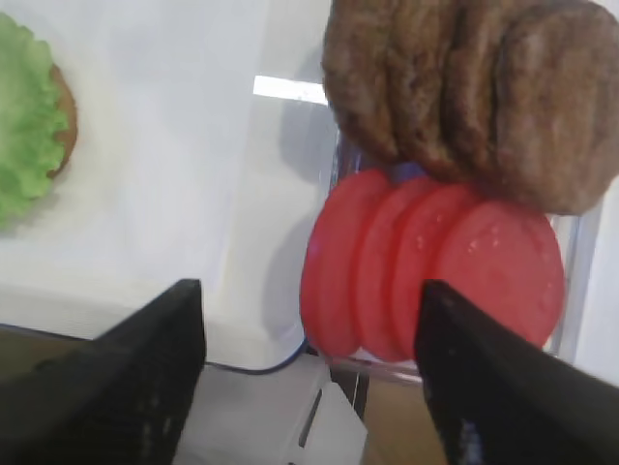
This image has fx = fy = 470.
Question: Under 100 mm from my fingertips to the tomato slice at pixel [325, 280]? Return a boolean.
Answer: True

